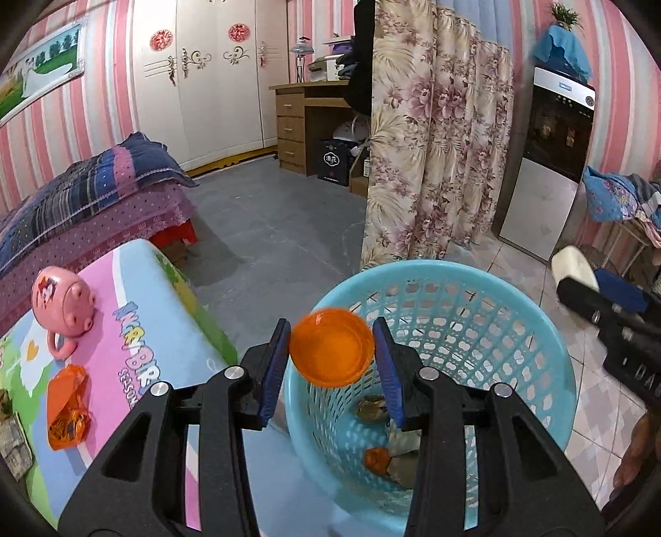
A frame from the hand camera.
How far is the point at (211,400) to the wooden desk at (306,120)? roughly 1909 mm
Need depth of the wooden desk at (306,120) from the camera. roughly 1637 mm
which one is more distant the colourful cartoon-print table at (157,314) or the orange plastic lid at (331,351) the colourful cartoon-print table
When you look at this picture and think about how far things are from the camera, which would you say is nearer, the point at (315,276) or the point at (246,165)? the point at (315,276)
